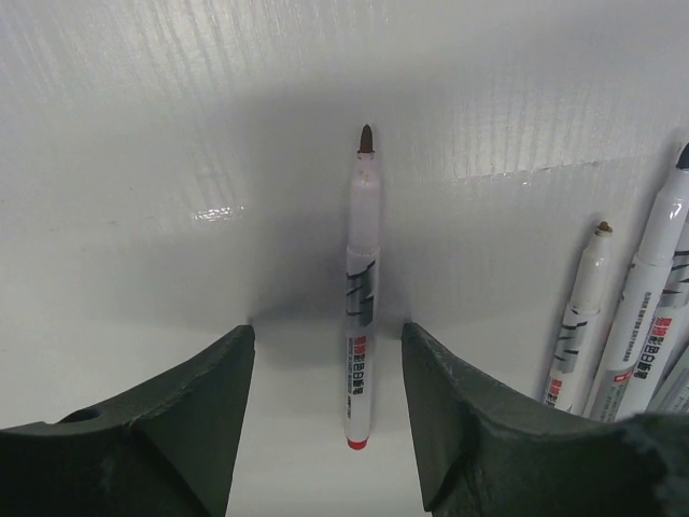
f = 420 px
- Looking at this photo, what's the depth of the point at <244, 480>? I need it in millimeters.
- About 212 mm.
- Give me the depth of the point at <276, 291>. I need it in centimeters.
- It's 14.0 cm away.
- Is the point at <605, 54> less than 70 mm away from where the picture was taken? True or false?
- false
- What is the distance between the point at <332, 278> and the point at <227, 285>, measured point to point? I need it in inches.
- Approximately 1.4 in.
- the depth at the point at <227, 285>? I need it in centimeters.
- Approximately 13.9 cm.
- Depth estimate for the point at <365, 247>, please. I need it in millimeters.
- 127 mm, roughly.
